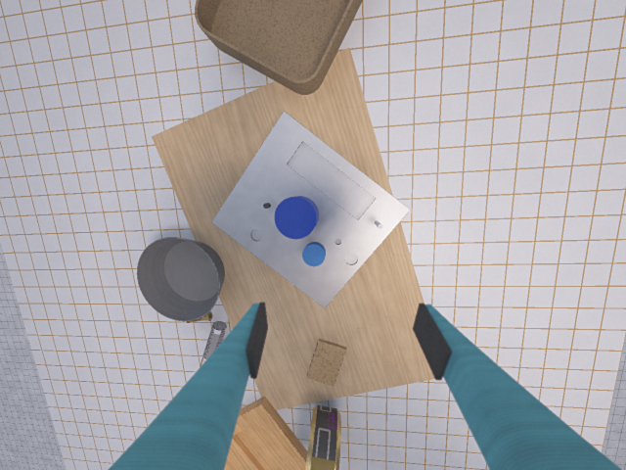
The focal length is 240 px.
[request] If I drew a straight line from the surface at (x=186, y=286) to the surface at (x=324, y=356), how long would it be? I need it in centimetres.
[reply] 20
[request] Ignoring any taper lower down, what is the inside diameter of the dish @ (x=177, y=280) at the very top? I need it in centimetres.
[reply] 10
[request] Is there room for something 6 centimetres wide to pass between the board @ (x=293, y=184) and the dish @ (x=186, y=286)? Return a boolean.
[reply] false
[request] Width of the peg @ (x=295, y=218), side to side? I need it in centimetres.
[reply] 4
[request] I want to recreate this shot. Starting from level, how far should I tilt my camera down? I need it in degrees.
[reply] 78
